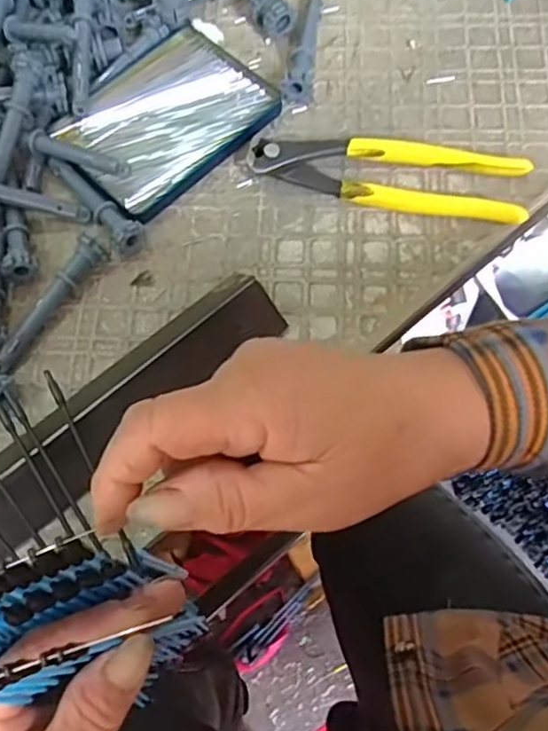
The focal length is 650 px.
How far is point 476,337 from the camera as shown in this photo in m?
0.241

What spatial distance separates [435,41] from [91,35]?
23.0 centimetres

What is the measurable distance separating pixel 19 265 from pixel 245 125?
0.546 ft

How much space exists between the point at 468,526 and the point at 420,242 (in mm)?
286

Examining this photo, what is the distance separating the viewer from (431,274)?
381 millimetres

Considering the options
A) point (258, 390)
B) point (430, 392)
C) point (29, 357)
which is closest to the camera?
point (258, 390)

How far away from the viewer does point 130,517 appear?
20.3 cm

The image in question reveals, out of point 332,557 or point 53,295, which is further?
point 332,557

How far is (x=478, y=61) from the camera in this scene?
442 mm

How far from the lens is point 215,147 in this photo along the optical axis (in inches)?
16.36

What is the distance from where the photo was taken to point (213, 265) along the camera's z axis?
38.8 cm

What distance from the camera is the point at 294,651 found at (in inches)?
39.36

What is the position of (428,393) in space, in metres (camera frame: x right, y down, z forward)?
(0.051, 0.009, 0.217)

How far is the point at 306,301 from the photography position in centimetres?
37.7

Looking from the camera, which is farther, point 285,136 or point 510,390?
point 285,136

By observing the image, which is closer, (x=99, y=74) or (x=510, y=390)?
(x=510, y=390)

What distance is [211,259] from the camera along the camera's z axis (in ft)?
1.280

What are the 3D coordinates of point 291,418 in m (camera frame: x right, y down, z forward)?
(0.005, 0.016, 0.193)

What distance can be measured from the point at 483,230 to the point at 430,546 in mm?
292

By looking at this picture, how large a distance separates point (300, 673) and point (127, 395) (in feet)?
2.637

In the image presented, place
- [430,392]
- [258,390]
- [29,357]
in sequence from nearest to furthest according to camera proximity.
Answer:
[258,390] < [430,392] < [29,357]

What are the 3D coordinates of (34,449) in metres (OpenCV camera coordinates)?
(-0.120, 0.042, 0.321)

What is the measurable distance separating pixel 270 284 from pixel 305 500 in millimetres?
204
